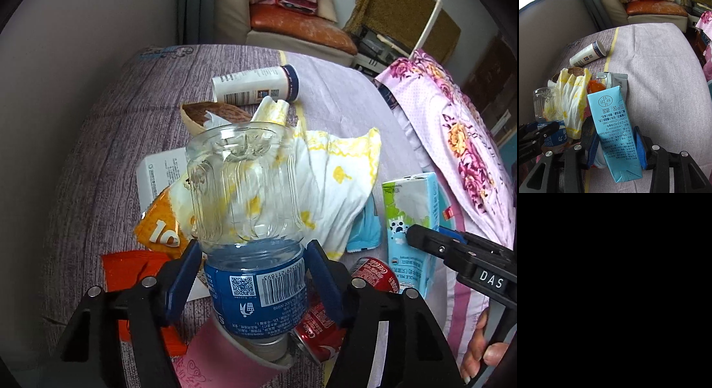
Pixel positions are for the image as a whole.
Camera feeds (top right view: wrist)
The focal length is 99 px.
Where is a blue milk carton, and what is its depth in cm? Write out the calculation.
Pixel: (613, 129)
Endpoints: (599, 140), (632, 131)
Span in pixels = sqrt((632 - 599)**2 + (140 - 131)**2) = 34 px
True span ~ 3.7 cm
Depth = focal length * true span / span in pixels = 99 * 3.7 / 34 = 10.8 cm
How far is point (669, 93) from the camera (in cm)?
17.9
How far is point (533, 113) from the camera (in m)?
0.313
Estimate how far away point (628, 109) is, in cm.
19.5
